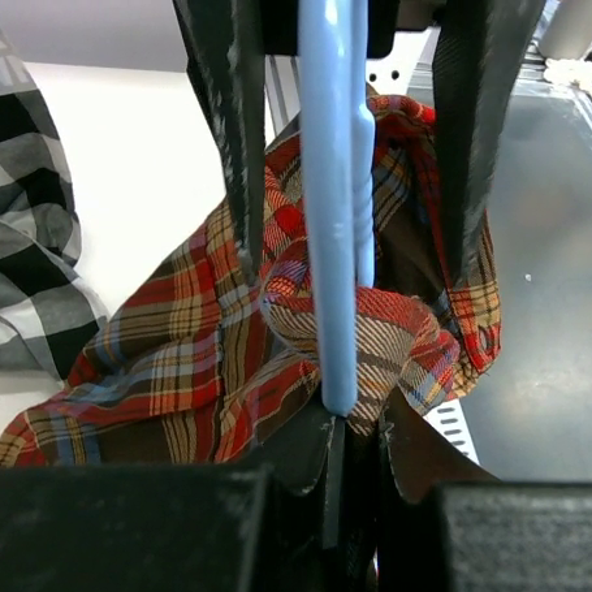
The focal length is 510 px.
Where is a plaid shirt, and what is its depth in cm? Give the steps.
Location: (14, 309)
Endpoints: (18, 59), (18, 368)
Size in the image = 368 - 59 = 309 px
Physical size ≈ 22.5 cm
Depth = focal length * physical size / size in the image = 510 * 22.5 / 309 = 37.1 cm
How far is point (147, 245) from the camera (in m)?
0.51
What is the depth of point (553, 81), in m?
0.82
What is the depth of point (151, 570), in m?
0.03
